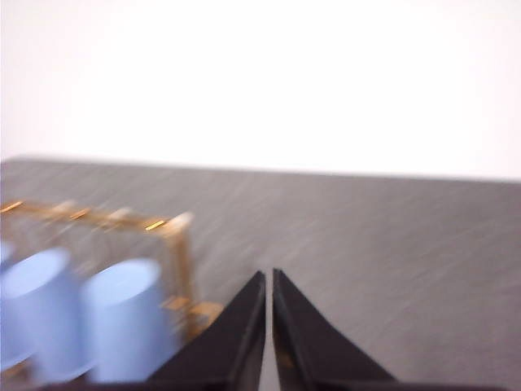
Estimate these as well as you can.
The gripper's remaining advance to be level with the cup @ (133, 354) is 10.0 centimetres.
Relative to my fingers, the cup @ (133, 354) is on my left.
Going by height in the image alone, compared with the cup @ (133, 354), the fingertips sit higher.
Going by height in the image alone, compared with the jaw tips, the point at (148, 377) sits lower.
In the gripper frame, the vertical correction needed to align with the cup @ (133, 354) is 12.9 centimetres down.
